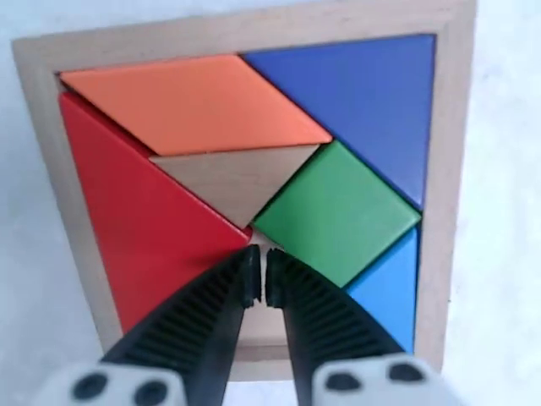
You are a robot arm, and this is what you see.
Question: From where this photo was taken, how far away is pixel <185, 340>?
Answer: 8.8 cm

Question: How far is the tray seen at <454, 169> from where the picture was taken?
Answer: 10.6 cm

Question: Depth reading at the green square seen at <338, 212>?
Answer: 11.1 cm

Question: For this image, determine the depth of pixel <181, 209>.
Answer: 11.5 cm

Question: how far away is the tray seen at <454, 169> from pixel <386, 161>
Answer: 1.9 cm

